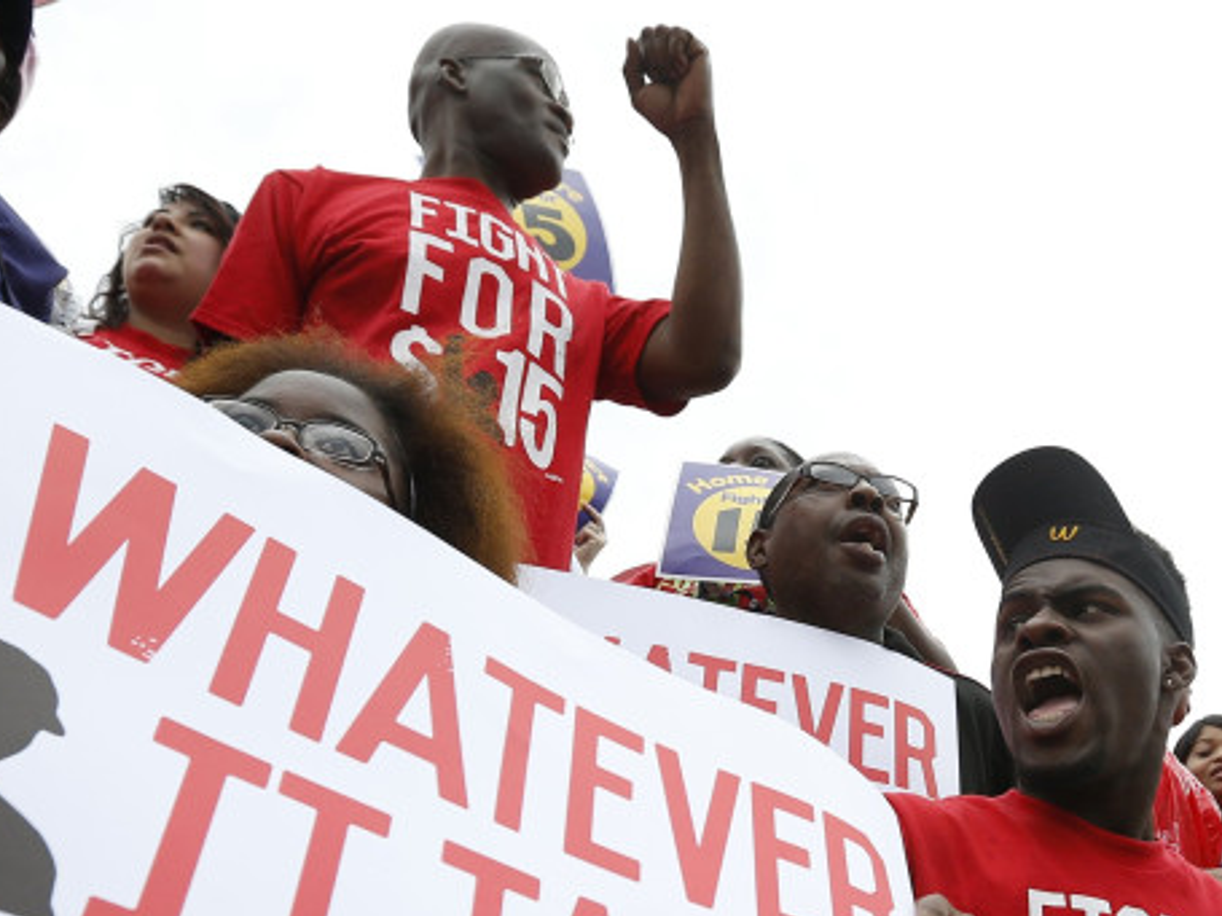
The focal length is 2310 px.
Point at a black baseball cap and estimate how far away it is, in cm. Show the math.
Pixel: (1072, 527)
Edges: (987, 479), (1191, 605)
Size in the image = sqrt((1191 - 987)**2 + (605 - 479)**2) = 240 px
True size ~ 23.5 cm
Distance from the camera = focal length * true size / size in the image = 2310 * 23.5 / 240 = 226.2 cm
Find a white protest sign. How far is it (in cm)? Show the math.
Pixel: (785, 678)
Edges: (522, 576), (957, 748)
Size in the image = sqrt((957 - 522)**2 + (748 - 576)**2) = 468 px
True size ~ 51.4 cm
Distance from the camera = focal length * true size / size in the image = 2310 * 51.4 / 468 = 253.7 cm
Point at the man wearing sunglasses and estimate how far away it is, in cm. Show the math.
Pixel: (492, 261)
Edges: (245, 224), (739, 288)
Size in the image = sqrt((739 - 245)**2 + (288 - 224)**2) = 498 px
True size ~ 54.1 cm
Distance from the camera = focal length * true size / size in the image = 2310 * 54.1 / 498 = 250.9 cm
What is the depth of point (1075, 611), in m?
2.142
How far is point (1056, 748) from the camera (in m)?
2.078
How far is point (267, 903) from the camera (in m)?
1.451
